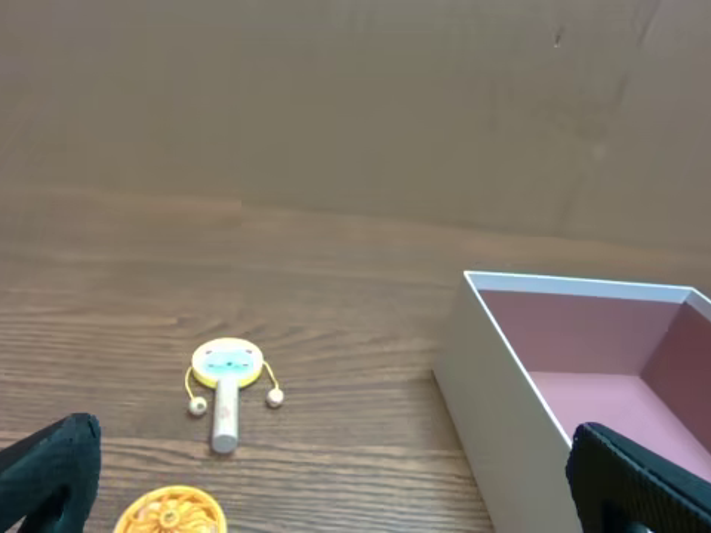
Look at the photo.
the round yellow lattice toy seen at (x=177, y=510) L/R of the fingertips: left
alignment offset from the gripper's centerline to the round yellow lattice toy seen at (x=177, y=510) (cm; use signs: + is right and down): [-7.6, 13.1]
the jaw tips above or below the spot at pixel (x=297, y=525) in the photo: above
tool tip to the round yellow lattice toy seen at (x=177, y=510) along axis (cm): 8.3
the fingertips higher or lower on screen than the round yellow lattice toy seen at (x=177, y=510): higher
